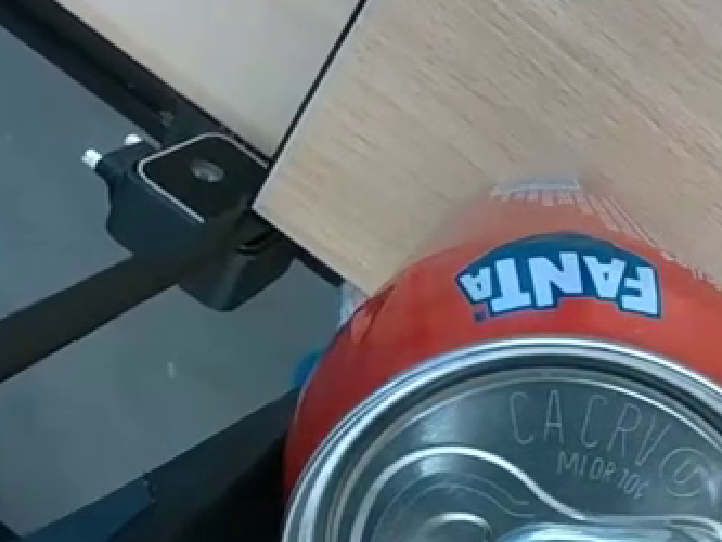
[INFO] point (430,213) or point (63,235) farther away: point (63,235)
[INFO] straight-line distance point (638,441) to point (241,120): 0.214 metres
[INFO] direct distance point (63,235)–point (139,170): 1.062 metres
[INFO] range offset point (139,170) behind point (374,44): 0.038 metres
